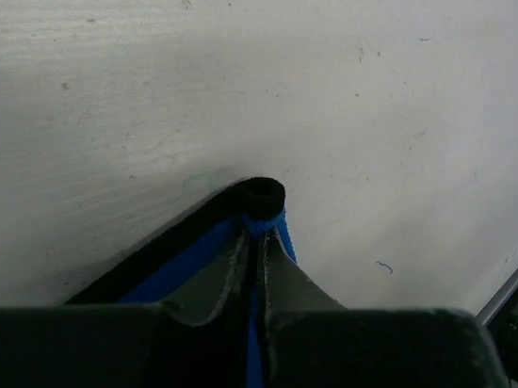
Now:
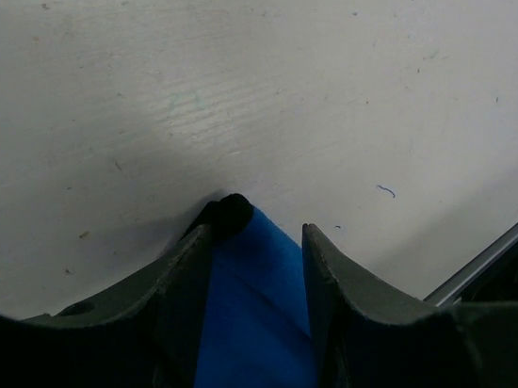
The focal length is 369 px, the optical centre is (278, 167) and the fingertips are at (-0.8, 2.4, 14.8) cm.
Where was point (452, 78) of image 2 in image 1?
[438, 154]
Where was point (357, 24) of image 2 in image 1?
[358, 104]
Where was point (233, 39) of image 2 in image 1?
[248, 119]
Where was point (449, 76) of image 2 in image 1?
[436, 152]
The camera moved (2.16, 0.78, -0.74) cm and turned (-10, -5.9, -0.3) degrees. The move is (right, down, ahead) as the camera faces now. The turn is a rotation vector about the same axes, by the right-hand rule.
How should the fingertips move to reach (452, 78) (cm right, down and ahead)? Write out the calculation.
In image 1: (438, 154)
Lens distortion: small
Corrected for the turn = (438, 154) rotated by (10, 5.9, 0.3) degrees = (490, 87)
Parallax in x = 490 - 452 = 38 px
Pixels from centre = 490 - 278 = 212 px
Depth = (focal length * move right - pixels from centre * move ahead) / parallax = (369 * 2.16 - 212 * (-0.74)) / 38 = (797.04 - (-156.88)) / 38 = 953.92 / 38 = 25.1 cm
Right of the camera ~ 12.0 cm
Down from the camera ~ -6.1 cm
Offset = (right, down, depth) - fingertips = (12.0, -6.1, 25.1) - (-0.8, 2.4, 14.8) = (12.8, -8.5, 10.3) cm
Would closing now pinch that exact spot? no
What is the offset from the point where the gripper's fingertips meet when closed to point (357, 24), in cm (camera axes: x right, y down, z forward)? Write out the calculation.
In image 1: (358, 104)
Lens distortion: small
Corrected for the turn = (358, 104) rotated by (10, 5.9, 0.3) degrees = (404, 33)
Parallax in x = 404 - 357 = 47 px
Pixels from centre = 404 - 278 = 126 px
Depth = (focal length * move right - pixels from centre * move ahead) / parallax = (369 * 2.16 - 126 * (-0.74)) / 47 = (797.04 - (-93.24)) / 47 = 890.28 / 47 = 18.9 cm
Right of the camera = (x - centre x) * depth / focal length = (357 - 278) * 18.9 / 369 = 4.0 cm
Down from the camera = (y - centre y) * depth / focal length = (24 - 167) * 18.9 / 369 = -7.3 cm
Offset = (right, down, depth) - fingertips = (4.0, -7.3, 18.9) - (-0.8, 2.4, 14.8) = (4.8, -9.7, 4.1) cm
Would closing now pinch that exact spot? no
